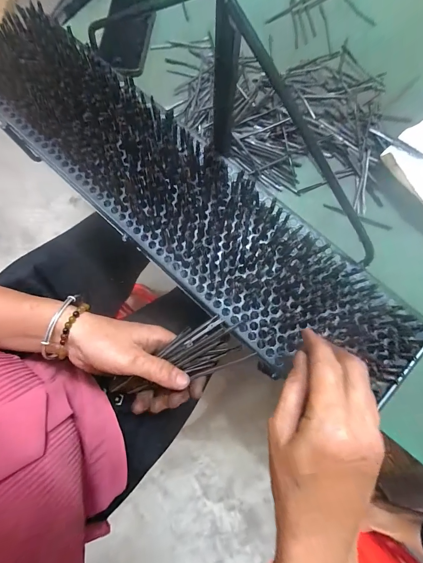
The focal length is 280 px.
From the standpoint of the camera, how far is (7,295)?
26.5cm

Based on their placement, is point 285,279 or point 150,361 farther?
point 285,279

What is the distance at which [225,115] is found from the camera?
276mm

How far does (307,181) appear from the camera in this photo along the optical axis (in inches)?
16.00

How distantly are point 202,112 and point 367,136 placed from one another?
245 millimetres

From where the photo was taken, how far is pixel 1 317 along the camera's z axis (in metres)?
0.253

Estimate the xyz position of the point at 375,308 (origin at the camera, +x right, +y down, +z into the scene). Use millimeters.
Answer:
(162, 26, 283)

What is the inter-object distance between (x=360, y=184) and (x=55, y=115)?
40.7cm

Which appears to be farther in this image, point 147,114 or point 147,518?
point 147,518

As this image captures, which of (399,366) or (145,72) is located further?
(145,72)

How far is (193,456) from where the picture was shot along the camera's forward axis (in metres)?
0.877

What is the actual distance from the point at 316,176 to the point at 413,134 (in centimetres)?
15.3

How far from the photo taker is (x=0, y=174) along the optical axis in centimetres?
109.3

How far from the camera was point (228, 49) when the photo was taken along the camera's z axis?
0.708 feet

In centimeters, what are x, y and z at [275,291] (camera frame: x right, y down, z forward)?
(6.6, 0.9, 29.1)

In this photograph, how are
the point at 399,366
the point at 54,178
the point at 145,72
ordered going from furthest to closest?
the point at 54,178
the point at 145,72
the point at 399,366

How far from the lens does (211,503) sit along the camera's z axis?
2.901ft

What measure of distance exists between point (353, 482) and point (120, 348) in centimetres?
18.7

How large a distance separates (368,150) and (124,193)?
1.152ft

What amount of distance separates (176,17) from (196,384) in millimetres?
601

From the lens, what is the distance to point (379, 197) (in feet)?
1.334

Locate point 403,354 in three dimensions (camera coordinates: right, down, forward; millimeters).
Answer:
(181, 69, 272)

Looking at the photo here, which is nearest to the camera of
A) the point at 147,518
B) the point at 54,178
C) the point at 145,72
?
the point at 145,72
